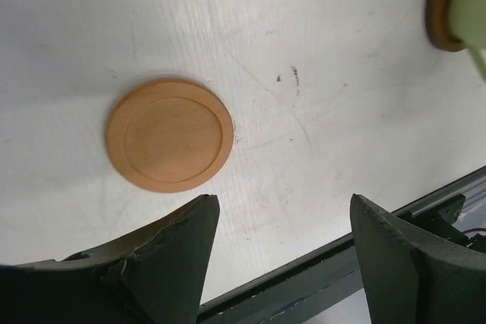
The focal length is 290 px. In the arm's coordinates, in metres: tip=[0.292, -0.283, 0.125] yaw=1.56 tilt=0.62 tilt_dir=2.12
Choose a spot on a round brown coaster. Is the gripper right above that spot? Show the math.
Round brown coaster: at (169, 127)
Spot straight below the gripper: (213, 126)
Gap right in the image ≈ -0.032 m
Gap up in the image ≈ 0.007 m
Image right, in the arm's axes = (cos(yaw), sin(yaw)) = (cos(1.56), sin(1.56)) = (0.011, 1.000)
Image up, in the arm's axes = (-sin(yaw), cos(yaw)) = (-1.000, 0.011)
Move = gap right × image right + gap up × image up = -0.032 × (0.011, 1.000) + 0.007 × (-1.000, 0.011) = (-0.007, -0.032) m
Goal = tip + move = (0.292, -0.283) + (-0.007, -0.032) = (0.285, -0.315) m
Distance to move = √((-0.007)² + (-0.032)²) = 0.033 m
Lined up (within 0.02 m)? 0.033 ≥ 0.02, so no
